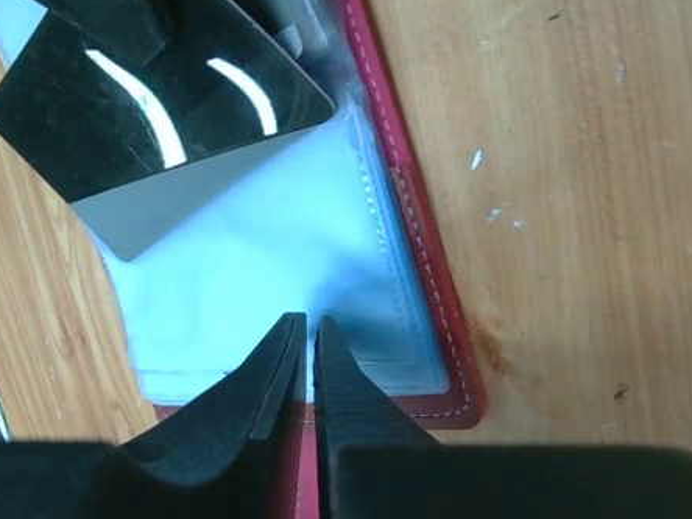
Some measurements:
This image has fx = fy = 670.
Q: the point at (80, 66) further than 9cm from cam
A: yes
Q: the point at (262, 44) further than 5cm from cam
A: yes
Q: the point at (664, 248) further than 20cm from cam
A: no
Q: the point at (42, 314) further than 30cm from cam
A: no
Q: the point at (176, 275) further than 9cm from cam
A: yes
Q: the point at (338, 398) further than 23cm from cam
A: no
